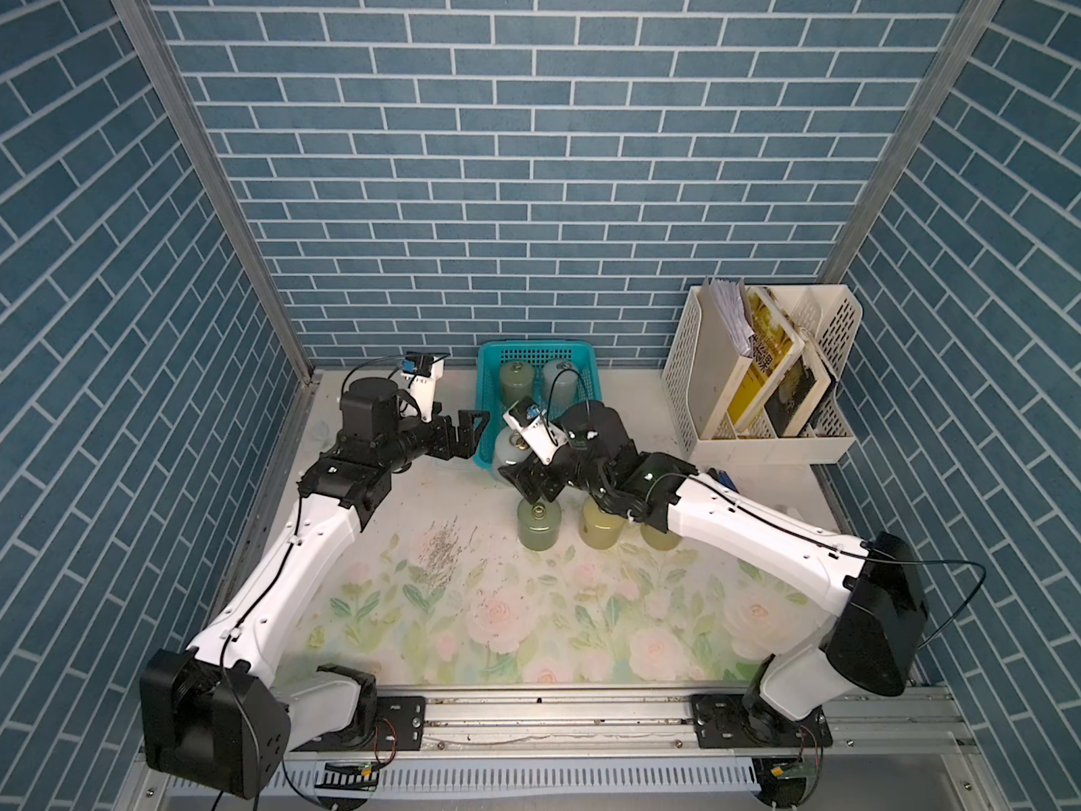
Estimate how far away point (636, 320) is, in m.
1.161
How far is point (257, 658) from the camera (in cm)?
40.8
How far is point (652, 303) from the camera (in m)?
1.126
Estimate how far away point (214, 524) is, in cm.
91.2
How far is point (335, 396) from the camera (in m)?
1.178
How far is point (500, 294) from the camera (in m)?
1.108
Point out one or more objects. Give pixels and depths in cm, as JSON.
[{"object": "beige pressure file folder", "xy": [720, 365], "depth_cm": 84.4}, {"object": "black book", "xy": [794, 399], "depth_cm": 100.3}, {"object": "white perforated file holder", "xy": [751, 372], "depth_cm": 101.6}, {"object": "yellow book", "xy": [776, 342], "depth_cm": 94.5}]
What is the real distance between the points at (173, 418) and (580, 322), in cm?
81.3
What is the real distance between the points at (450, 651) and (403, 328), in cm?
71.6
